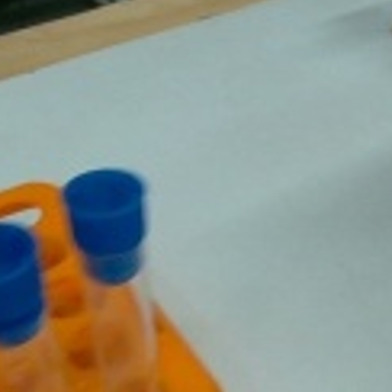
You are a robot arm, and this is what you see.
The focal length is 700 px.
Tell me the distance between the camera and pixel (294, 303). [metres] Reply in plain English.

Somewhere near 0.268 m.

Tell me the distance between the camera and pixel (242, 69). [metres] Reply in plain English.

Somewhere near 0.415 m.

Tell me the distance between the camera and pixel (126, 17). [metres] Reply in plain English.

Somewhere near 0.520 m.

Tell me the distance between the camera and pixel (265, 130). [metres] Reply in plain English.

Somewhere near 0.364 m.

Tell me the distance between the camera and pixel (390, 117). [metres] Reply in plain English.

Somewhere near 0.371 m.

Tell me the distance between the camera and pixel (216, 364). [metres] Reply in plain English.

Somewhere near 0.247 m.

Depth estimate for pixel (39, 62), please. [metres] Reply in plain English.

About 0.470 m from the camera.

need distance pixel (39, 62) to pixel (265, 130)
[metres] Reply in plain English.

The distance is about 0.183 m.

